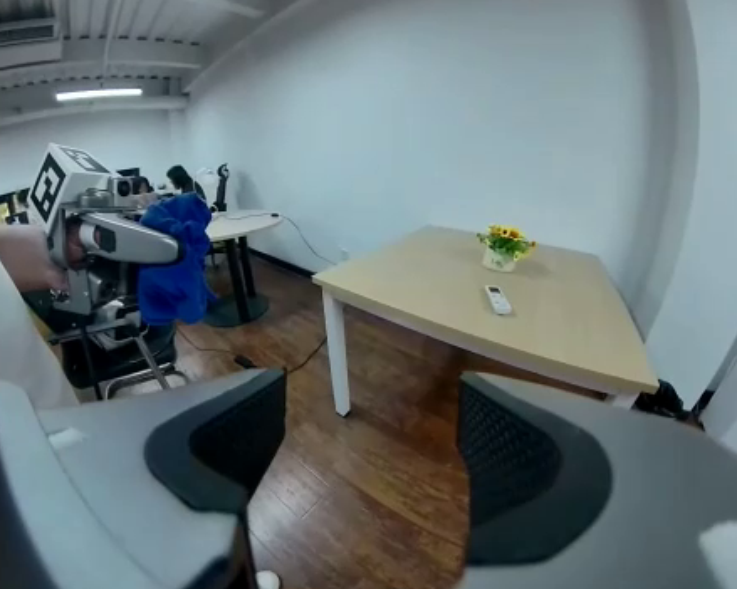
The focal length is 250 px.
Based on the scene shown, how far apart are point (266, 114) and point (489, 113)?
6.393 feet

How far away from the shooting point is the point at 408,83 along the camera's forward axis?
117.3 cm

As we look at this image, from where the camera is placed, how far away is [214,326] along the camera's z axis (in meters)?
1.637

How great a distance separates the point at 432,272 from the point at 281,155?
187.4 centimetres

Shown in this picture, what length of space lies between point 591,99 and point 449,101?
757 millimetres

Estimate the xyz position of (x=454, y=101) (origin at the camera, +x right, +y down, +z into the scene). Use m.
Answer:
(0.472, -1.052, 1.096)

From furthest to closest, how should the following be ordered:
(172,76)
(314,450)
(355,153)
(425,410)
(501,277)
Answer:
(172,76), (355,153), (425,410), (314,450), (501,277)

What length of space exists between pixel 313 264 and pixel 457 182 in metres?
1.433

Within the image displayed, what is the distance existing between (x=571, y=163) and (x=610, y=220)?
0.352m

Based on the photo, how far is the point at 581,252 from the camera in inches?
41.79

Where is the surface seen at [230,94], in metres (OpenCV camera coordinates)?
(-1.550, -2.104, 2.044)

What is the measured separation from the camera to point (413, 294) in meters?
0.726

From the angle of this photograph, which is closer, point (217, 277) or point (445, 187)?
point (445, 187)

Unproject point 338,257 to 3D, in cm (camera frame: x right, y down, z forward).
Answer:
(-24.7, -29.7, 202.8)

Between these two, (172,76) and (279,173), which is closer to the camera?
(279,173)

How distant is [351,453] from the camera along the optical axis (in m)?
0.974

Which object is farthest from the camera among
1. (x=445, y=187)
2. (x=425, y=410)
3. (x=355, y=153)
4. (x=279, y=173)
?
(x=279, y=173)

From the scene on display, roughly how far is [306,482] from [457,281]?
3.032 ft

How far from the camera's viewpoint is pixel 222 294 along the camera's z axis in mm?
1992

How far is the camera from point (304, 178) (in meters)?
1.910

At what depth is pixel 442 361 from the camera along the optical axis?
4.705 feet

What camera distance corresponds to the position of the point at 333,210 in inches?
73.58
